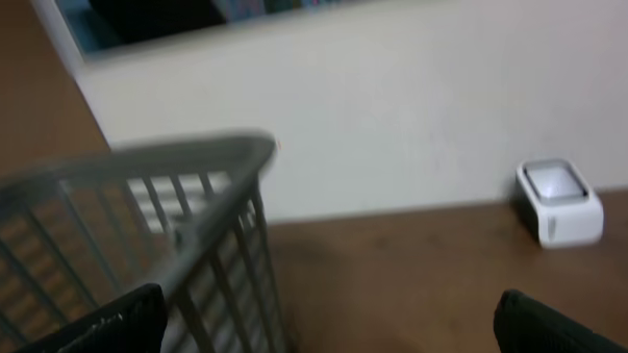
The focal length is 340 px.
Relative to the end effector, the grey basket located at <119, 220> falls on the left.
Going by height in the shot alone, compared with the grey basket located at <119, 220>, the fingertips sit lower.
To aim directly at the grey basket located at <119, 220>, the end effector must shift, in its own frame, down.
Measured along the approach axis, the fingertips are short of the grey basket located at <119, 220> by 26.7 centimetres.
